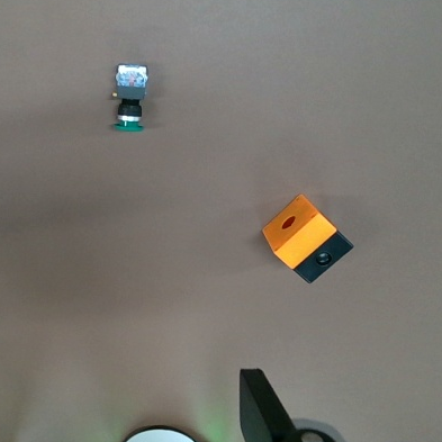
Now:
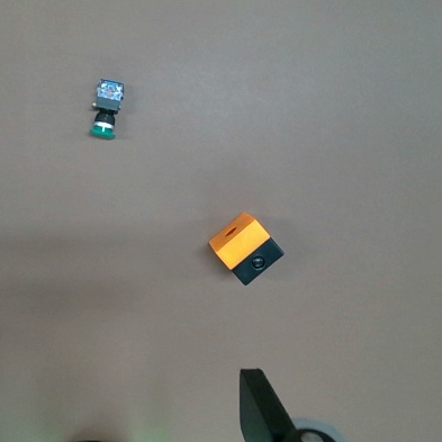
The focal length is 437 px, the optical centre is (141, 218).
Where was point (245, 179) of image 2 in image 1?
[300, 156]
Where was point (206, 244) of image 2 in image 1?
[259, 233]
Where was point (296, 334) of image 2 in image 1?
[362, 313]
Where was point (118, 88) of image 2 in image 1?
[141, 72]
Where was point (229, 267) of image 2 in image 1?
[291, 266]
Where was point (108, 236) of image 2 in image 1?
[149, 235]
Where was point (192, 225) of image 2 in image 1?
[242, 214]
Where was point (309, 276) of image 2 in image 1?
[377, 253]
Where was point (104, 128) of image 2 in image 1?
[129, 123]
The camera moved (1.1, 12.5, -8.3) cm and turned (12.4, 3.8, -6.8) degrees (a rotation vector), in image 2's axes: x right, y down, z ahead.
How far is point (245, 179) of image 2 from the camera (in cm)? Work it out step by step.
Same point in image 1: (300, 156)
Lens distortion: small
With the camera's turn undone = (300, 156) rotated by (-12.4, -3.8, 6.8) degrees = (268, 268)
Disparity in y = 268 - 179 = 89 px
Pixels from centre = 268 - 218 = 50 px
Depth = (focal length × move down - pixels from centre × move ahead) / disparity = (437 × 12.5 - 50 × (-8.3)) / 89 = (5462.5 - (-415)) / 89 = 5877.5 / 89 = 66.0 cm
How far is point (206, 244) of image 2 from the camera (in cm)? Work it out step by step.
Same point in image 1: (259, 233)
Lens distortion: small
With the camera's turn undone = (259, 233) rotated by (-12.4, -3.8, 6.8) degrees = (224, 341)
Disparity in y = 341 - 244 = 97 px
Pixels from centre = 341 - 218 = 123 px
Depth = (focal length × move down - pixels from centre × move ahead) / disparity = (437 × 12.5 - 123 × (-8.3)) / 97 = (5462.5 - (-1020.9)) / 97 = 6483.4 / 97 = 66.8 cm
